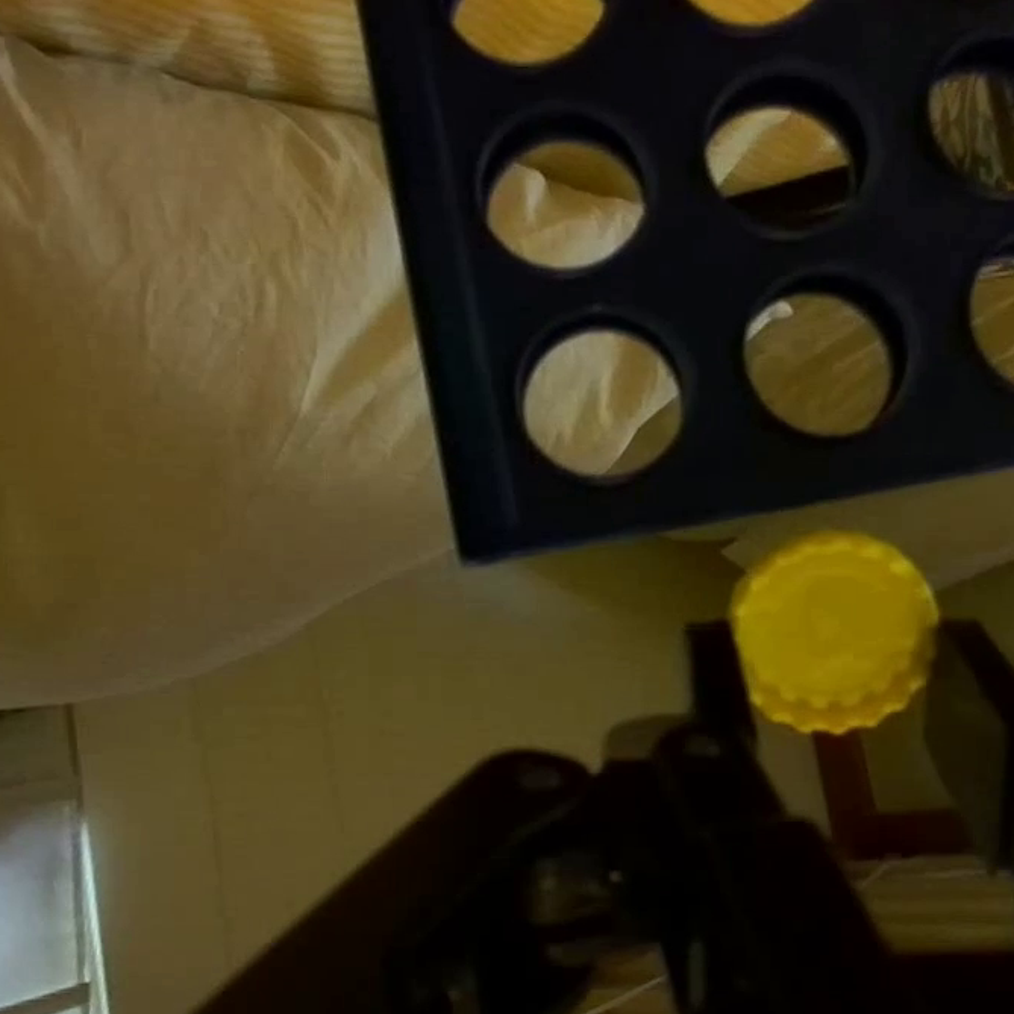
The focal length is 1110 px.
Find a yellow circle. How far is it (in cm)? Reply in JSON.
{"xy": [834, 608], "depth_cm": 16.5}
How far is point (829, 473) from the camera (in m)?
0.165
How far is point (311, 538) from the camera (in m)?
0.493
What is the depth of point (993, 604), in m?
2.112
